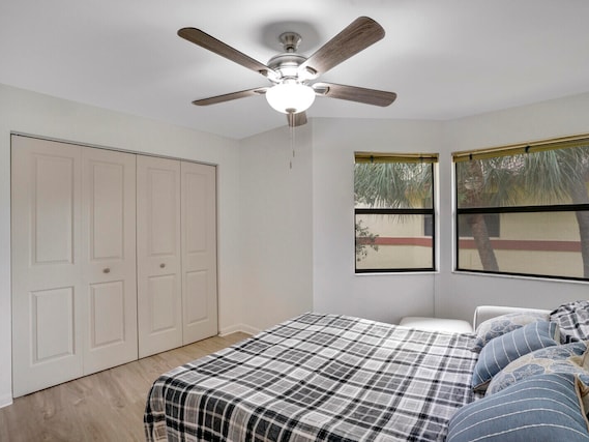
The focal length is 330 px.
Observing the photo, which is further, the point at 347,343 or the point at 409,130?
the point at 409,130

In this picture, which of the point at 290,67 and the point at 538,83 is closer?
the point at 290,67

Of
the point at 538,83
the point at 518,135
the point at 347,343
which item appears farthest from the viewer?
the point at 518,135

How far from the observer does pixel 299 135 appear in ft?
11.3

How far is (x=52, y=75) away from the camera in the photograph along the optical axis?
2.36m

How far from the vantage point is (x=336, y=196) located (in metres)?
3.35

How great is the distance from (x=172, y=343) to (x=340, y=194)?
237 centimetres

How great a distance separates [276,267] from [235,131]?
163cm

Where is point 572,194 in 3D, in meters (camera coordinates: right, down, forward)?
(2.43, -0.24, 2.73)

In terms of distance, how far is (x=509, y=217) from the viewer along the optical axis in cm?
306

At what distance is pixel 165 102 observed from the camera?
9.52ft

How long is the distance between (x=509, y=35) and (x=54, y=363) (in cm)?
401

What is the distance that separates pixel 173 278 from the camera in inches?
139

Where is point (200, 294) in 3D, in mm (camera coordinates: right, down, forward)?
(-1070, 840, 3768)

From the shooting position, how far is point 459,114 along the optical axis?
10.4ft

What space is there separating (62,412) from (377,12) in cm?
326

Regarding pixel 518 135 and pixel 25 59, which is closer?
pixel 25 59

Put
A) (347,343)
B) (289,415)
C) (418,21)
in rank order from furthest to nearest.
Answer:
(347,343), (418,21), (289,415)

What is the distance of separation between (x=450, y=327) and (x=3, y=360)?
138 inches

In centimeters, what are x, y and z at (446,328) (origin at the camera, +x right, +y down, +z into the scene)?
(131, 93, 274)

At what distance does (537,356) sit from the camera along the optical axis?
1245 mm

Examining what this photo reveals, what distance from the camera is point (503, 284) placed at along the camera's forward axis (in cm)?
303

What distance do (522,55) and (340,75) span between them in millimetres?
1179
